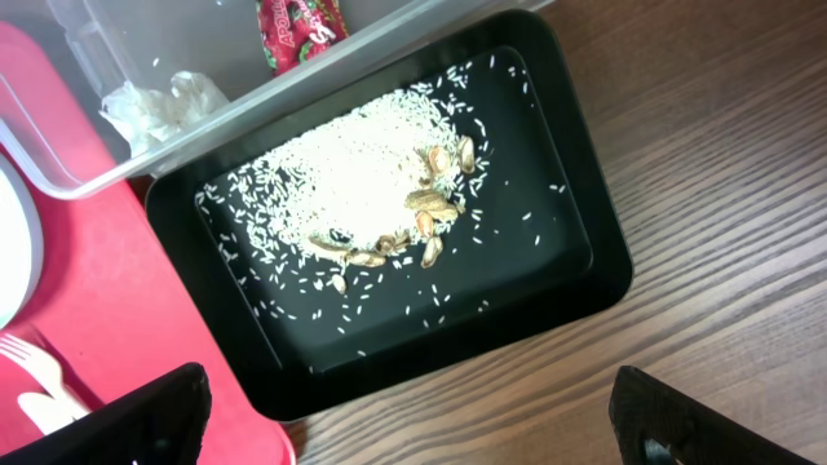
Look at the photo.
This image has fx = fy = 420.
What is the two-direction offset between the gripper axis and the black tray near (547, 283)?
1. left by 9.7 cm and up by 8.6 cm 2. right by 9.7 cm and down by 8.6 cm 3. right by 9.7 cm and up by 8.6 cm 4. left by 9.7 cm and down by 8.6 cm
2. right by 9.7 cm and down by 8.6 cm
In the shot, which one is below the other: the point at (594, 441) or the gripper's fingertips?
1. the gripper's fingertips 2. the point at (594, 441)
2. the point at (594, 441)
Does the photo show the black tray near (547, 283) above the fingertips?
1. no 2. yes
2. yes
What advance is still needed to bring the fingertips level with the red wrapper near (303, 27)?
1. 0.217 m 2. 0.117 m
1. 0.217 m
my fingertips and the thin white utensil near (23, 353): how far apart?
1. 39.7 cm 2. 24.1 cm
1. 39.7 cm
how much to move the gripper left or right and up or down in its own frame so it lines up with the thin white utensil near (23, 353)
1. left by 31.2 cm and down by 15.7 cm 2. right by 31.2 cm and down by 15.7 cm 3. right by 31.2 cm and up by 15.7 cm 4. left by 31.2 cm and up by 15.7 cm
1. left by 31.2 cm and down by 15.7 cm
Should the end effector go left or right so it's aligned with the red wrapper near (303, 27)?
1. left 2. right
1. left
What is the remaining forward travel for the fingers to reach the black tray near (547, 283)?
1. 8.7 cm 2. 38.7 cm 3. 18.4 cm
3. 18.4 cm
